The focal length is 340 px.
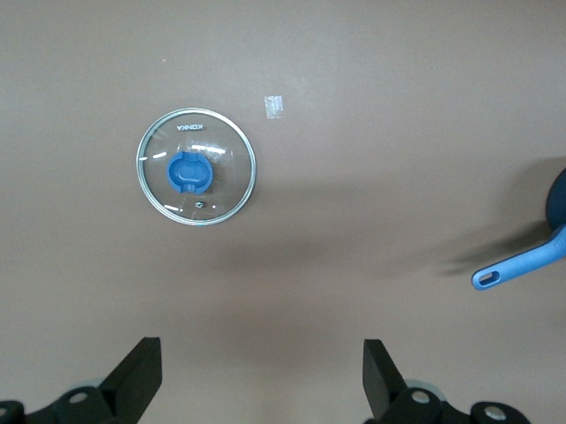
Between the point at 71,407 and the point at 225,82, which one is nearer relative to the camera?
the point at 71,407

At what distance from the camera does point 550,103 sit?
495 millimetres

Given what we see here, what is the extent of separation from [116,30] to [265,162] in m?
0.27

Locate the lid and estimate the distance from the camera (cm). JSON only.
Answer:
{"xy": [191, 171], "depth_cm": 45.6}

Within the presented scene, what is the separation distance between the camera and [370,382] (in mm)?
136

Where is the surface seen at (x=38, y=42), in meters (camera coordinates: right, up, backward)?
(-0.332, 0.232, -0.456)

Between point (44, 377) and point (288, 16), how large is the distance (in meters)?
0.70

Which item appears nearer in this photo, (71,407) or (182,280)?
(71,407)

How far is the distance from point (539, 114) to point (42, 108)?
2.344ft

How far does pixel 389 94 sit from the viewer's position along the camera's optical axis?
0.49 metres

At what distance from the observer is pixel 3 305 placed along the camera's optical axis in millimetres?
547

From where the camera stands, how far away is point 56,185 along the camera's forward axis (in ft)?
1.65

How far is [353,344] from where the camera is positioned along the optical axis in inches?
23.00

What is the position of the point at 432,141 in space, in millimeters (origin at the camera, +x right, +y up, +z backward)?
(217, 110, -504)

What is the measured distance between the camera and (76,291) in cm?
54.5

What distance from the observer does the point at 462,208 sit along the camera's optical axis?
530 millimetres

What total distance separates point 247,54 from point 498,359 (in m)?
0.65

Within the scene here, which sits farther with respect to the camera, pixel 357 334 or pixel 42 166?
pixel 357 334
